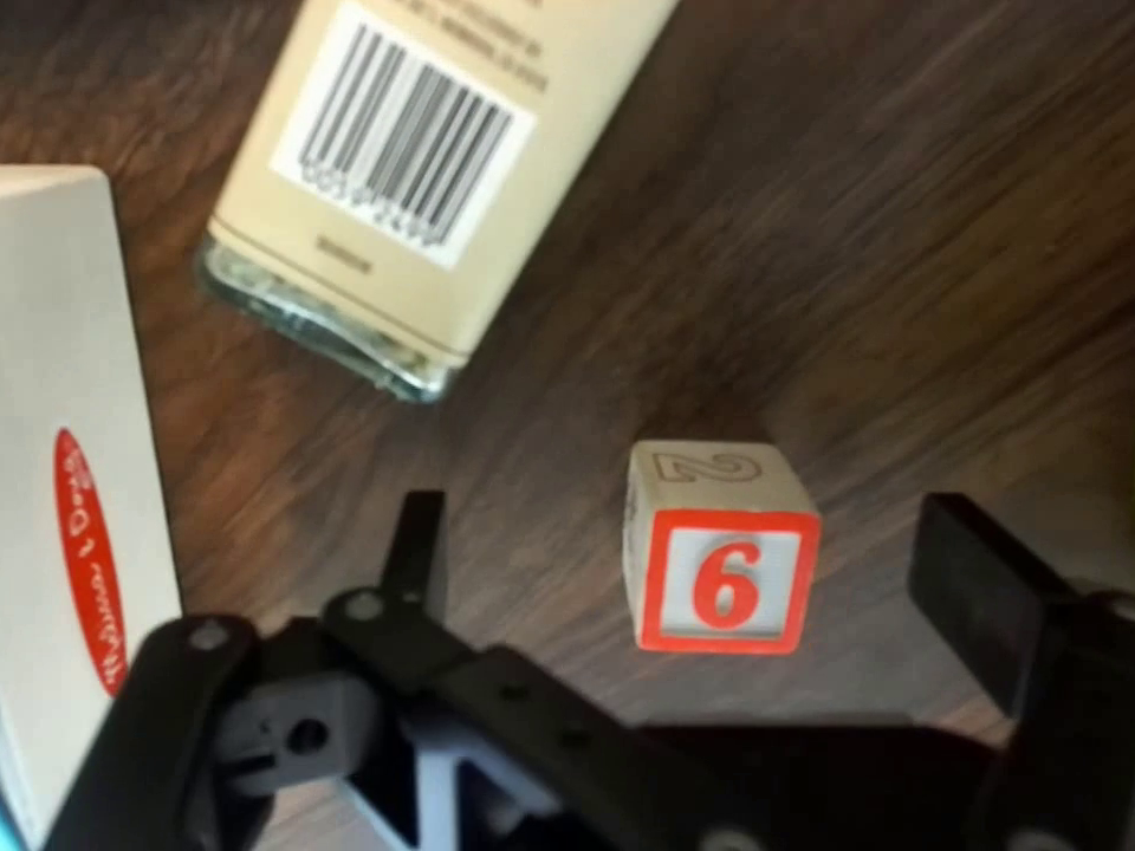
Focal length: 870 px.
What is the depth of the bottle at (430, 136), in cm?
11.3
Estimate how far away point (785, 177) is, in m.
0.158
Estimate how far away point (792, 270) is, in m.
0.164
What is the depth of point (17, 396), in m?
0.131
